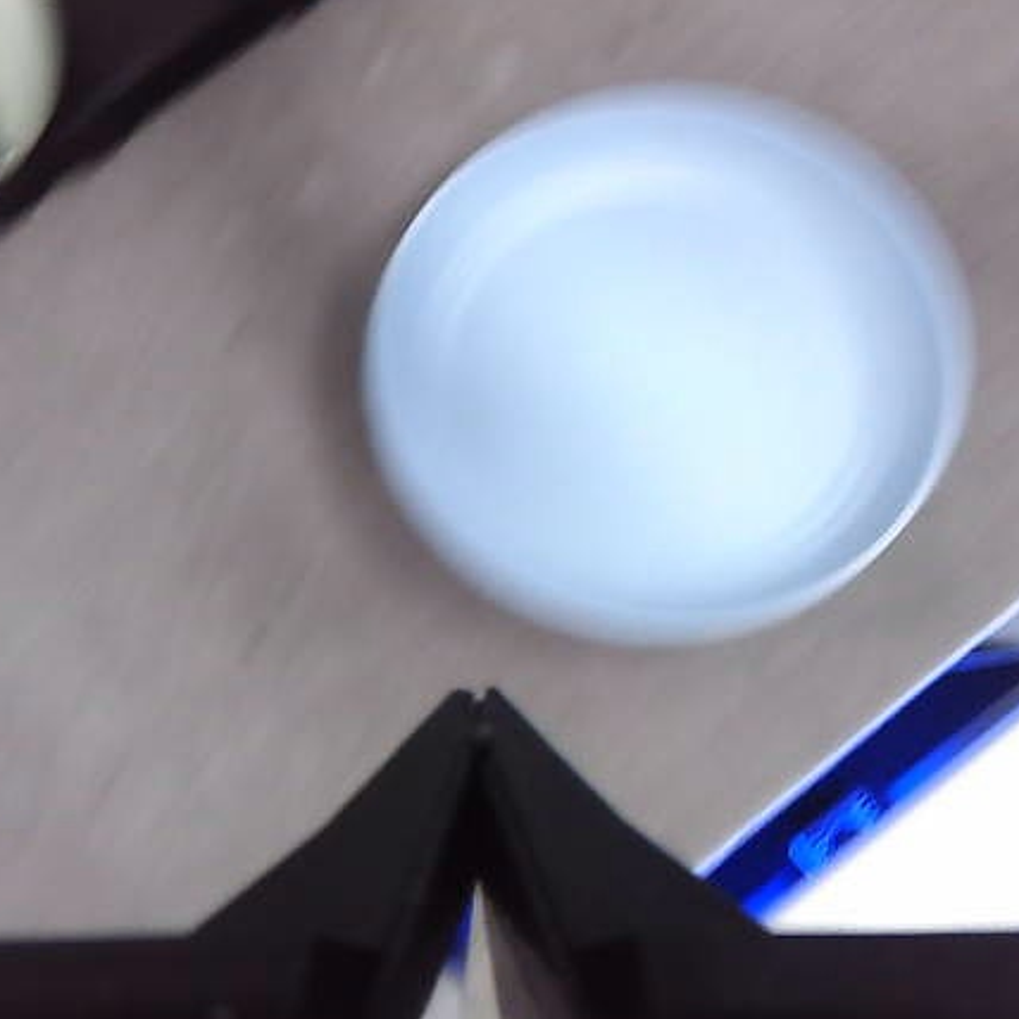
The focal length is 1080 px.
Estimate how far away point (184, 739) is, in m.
0.377
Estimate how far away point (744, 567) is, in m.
0.362
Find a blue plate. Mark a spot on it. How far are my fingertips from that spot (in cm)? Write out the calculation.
Where the fingertips would meet: at (474, 725), depth ~ 13.3 cm
Blue plate: at (667, 360), depth ~ 38.7 cm
Forward = object depth - fingertip depth = 38.7 - 13.3 = 25.4 cm
Right of the fingertips ~ 6.9 cm
Down from the fingertips ~ -7.9 cm
Straight-line distance = sqrt(forward**2 + right**2 + down**2) = sqrt(25.4**2 + 6.9**2 + (-7.9)**2) = 27.5 cm
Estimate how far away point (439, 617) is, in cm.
37.8
